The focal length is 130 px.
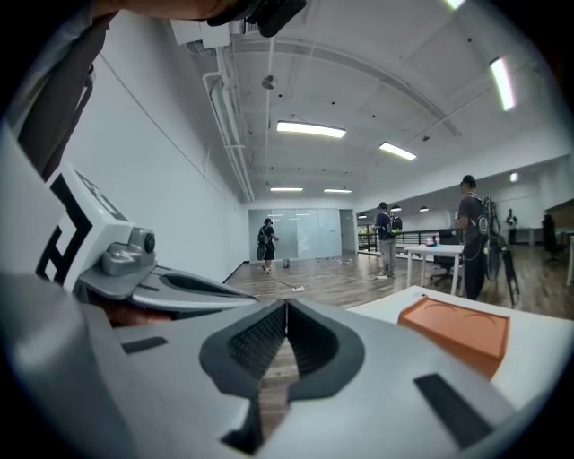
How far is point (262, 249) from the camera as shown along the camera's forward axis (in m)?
3.64

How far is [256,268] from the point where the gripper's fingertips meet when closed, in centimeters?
458.0

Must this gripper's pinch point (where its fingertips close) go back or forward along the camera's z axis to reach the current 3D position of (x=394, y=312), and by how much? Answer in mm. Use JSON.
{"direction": "forward", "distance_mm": 231}

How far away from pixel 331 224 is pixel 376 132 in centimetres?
380.0

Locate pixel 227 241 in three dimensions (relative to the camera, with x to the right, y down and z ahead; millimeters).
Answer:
(-1590, 235, 3340)

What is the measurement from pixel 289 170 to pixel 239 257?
3751 millimetres

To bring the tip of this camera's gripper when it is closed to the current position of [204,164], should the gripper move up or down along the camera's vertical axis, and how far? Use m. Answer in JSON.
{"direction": "up", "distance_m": 1.212}

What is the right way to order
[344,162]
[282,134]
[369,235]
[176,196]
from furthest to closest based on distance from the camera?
[369,235], [344,162], [282,134], [176,196]

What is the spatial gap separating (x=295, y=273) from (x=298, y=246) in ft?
6.57

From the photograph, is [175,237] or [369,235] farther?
[369,235]

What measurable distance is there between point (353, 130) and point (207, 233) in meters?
4.02

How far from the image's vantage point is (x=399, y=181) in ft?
12.45

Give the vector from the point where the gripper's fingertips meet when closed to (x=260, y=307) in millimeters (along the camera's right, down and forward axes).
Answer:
(-14, 2, -16)

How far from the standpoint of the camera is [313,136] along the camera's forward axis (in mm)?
3072

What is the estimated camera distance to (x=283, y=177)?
5185 millimetres

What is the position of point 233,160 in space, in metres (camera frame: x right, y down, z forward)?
(-1.124, -1.473, 2.475)

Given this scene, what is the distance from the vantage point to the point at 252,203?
17.697ft

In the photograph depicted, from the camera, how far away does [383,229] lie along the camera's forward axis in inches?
111.48

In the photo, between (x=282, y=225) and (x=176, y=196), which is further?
(x=282, y=225)

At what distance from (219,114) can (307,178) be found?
14.230ft

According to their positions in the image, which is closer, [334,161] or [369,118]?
[369,118]

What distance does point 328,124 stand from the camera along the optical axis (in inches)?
101.36

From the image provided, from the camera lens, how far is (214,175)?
8.036 ft

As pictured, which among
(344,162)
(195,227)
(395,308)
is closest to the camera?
(395,308)

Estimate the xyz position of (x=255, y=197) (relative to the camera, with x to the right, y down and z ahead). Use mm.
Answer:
(-1372, -1440, 5387)

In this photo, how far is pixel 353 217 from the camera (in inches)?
221.93

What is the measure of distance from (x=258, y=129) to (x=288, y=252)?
4.38m
